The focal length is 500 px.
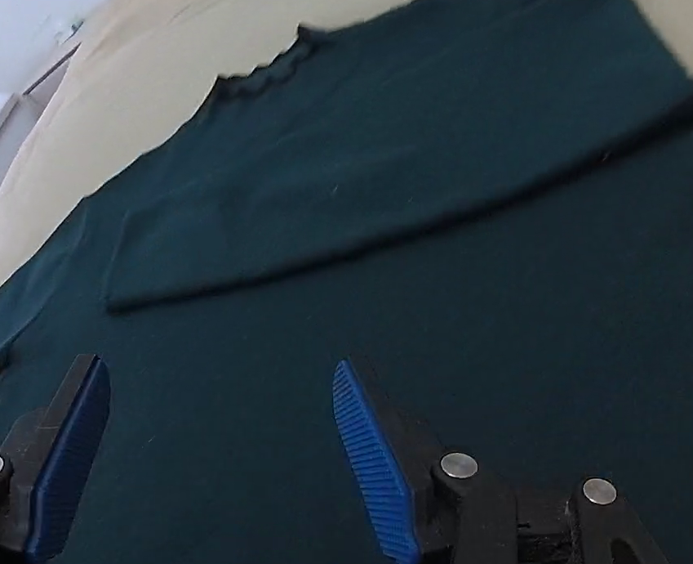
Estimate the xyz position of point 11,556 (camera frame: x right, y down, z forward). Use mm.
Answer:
(-46, 43, 54)

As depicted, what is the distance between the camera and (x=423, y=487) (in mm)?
78

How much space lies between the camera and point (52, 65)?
1510 millimetres

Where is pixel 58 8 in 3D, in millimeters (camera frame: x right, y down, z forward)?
(-1155, -1157, 1618)

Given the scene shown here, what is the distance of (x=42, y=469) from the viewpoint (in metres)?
0.068

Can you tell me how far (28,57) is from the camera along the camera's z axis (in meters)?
1.703

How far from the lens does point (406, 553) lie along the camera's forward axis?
2.79 inches

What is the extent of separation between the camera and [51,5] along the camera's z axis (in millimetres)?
1602

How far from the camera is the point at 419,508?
0.246ft

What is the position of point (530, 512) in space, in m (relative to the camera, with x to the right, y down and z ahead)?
(0.034, 0.039, 0.077)

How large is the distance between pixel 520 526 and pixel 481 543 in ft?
0.039

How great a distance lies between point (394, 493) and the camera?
81 millimetres

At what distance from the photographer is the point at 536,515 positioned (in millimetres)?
76
